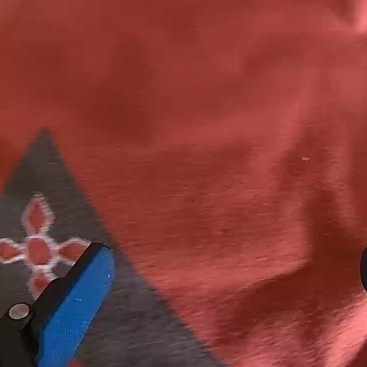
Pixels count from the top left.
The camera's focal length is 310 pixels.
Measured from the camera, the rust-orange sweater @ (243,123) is 16.7 cm away.
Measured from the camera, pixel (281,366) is 12.6 cm away.
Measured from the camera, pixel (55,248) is 14.5 cm away.
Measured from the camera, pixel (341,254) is 13.9 cm away.
